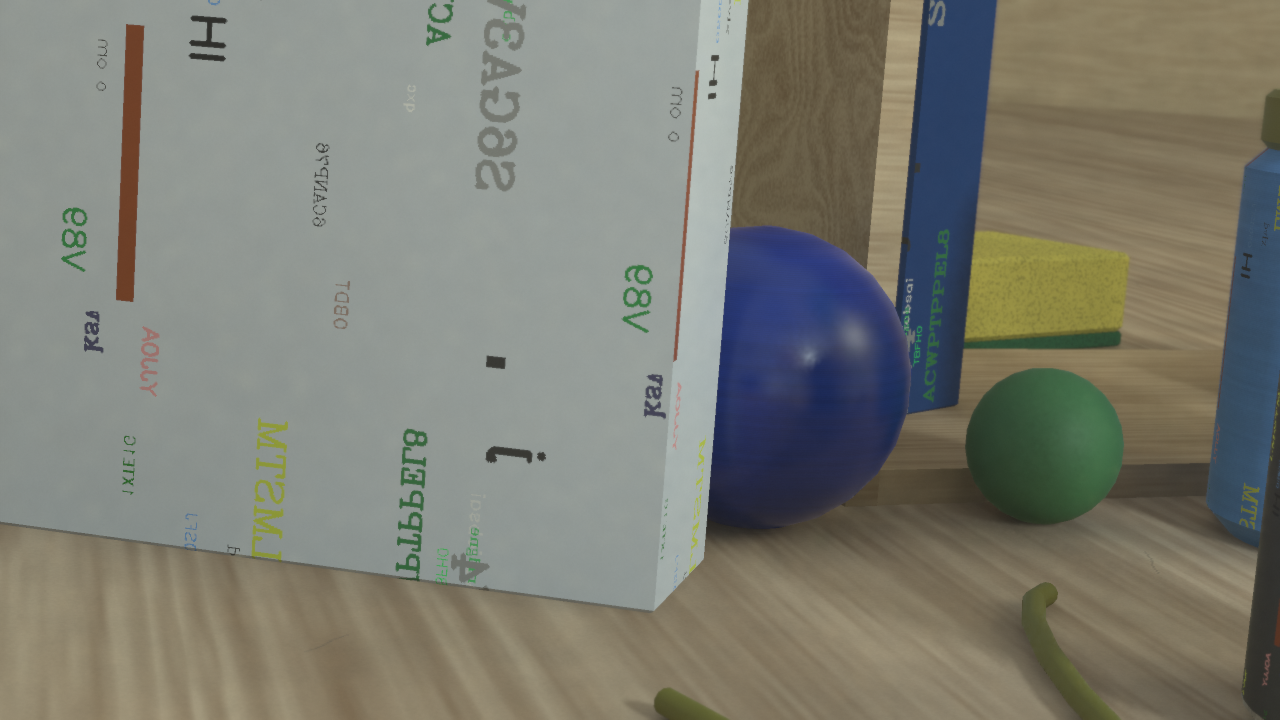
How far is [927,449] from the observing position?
2.034 feet

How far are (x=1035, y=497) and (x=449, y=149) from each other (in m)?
0.186

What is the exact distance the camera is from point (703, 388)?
493 mm

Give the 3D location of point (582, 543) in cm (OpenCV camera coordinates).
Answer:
(-1.2, 3.8, 46.9)

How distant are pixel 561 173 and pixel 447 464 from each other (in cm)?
6.6

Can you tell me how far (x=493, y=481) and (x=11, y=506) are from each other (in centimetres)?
11.1

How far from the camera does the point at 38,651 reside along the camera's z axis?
41.3cm

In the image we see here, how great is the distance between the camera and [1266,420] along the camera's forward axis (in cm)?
56.0

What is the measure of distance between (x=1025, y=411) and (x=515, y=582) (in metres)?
0.154

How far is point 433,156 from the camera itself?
466mm

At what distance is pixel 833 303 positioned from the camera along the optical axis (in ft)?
1.712

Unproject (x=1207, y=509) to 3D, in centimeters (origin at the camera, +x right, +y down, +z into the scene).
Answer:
(15.3, 4.0, 61.4)

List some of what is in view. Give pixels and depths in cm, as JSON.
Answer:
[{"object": "ball", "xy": [1044, 445], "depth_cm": 56.0}]

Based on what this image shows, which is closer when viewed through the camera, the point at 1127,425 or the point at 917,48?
the point at 917,48

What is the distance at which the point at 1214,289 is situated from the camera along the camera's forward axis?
1160 mm

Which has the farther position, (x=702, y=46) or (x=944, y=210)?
(x=944, y=210)

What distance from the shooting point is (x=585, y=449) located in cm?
46.7

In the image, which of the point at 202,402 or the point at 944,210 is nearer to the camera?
the point at 202,402
